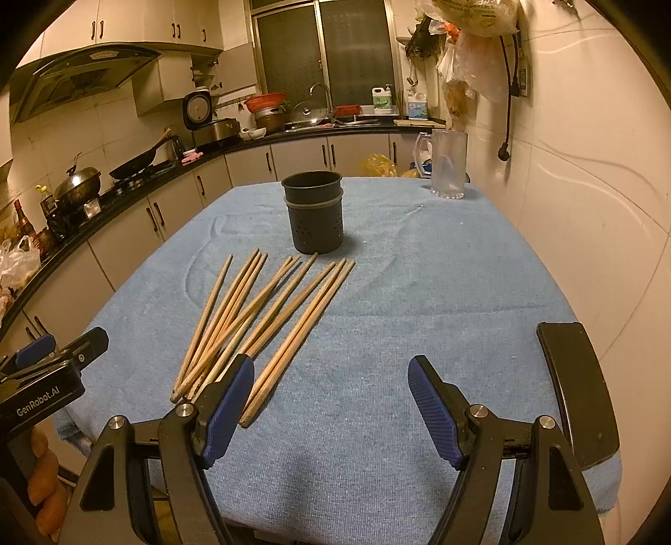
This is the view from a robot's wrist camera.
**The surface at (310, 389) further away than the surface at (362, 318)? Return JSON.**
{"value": false}

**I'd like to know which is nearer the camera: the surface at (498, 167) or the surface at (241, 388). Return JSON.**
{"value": "surface at (241, 388)"}

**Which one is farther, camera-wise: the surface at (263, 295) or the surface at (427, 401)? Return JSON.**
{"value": "surface at (263, 295)"}

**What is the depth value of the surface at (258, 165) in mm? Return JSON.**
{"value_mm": 1523}

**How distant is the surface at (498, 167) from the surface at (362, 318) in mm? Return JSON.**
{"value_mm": 764}

